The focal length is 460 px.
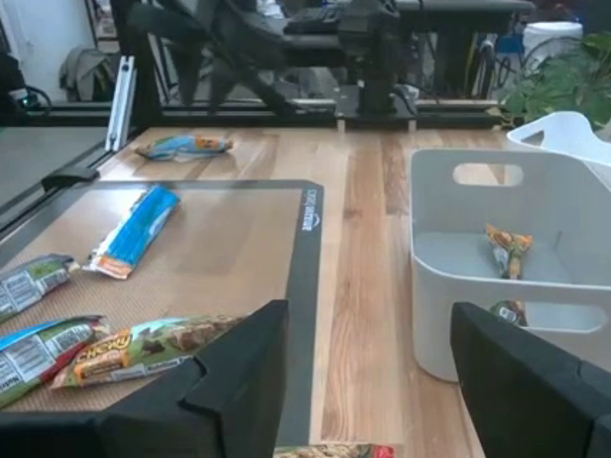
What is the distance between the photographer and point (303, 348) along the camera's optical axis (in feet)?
1.003

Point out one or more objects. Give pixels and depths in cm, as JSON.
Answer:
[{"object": "grey tub", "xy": [541, 257], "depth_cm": 38.6}]

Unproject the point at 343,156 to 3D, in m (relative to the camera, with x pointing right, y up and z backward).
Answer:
(0.052, 0.098, -0.626)

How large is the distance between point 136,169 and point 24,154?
0.767ft

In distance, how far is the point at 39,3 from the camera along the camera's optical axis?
10.673 ft

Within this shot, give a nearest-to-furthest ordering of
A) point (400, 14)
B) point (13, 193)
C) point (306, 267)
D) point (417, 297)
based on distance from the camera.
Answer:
point (417, 297) → point (306, 267) → point (13, 193) → point (400, 14)

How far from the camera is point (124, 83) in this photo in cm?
69.3

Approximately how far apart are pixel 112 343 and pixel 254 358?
24.5 cm

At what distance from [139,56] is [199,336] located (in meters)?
0.560

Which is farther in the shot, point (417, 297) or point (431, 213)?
point (431, 213)

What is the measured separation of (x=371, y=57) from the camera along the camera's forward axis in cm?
67.4

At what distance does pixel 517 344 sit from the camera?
0.079 meters

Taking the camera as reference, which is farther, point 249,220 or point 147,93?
point 147,93

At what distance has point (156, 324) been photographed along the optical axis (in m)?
0.297

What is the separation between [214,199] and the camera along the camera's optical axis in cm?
51.5

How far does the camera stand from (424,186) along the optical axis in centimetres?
40.6

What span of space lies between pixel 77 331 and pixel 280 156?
387 millimetres

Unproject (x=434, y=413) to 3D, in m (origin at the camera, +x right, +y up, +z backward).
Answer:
(0.074, -0.105, -0.258)
